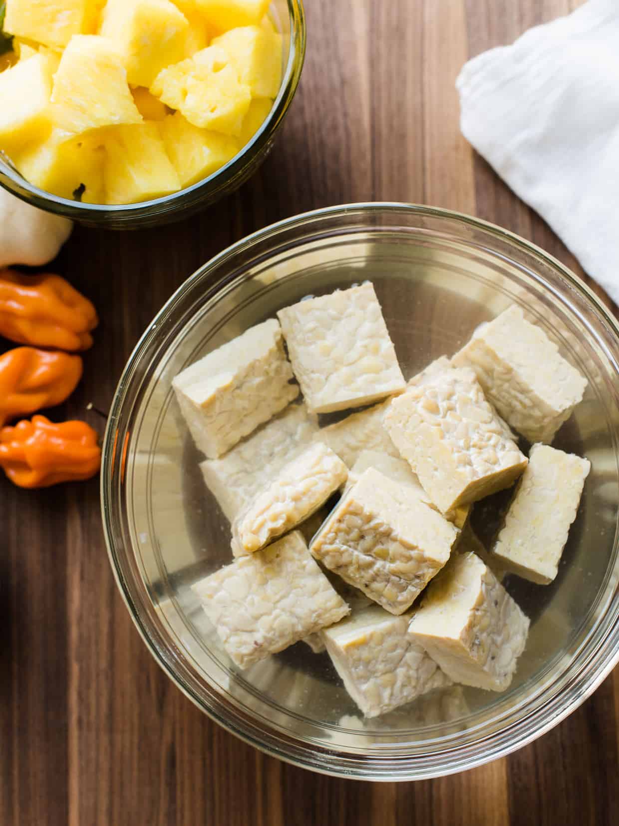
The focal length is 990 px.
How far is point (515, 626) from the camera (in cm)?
30.2
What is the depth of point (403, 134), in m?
0.33
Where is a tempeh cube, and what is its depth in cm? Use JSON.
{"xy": [268, 600], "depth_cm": 29.5}
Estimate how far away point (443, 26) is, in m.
0.33
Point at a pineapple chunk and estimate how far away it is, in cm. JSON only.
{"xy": [205, 92], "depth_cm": 27.8}
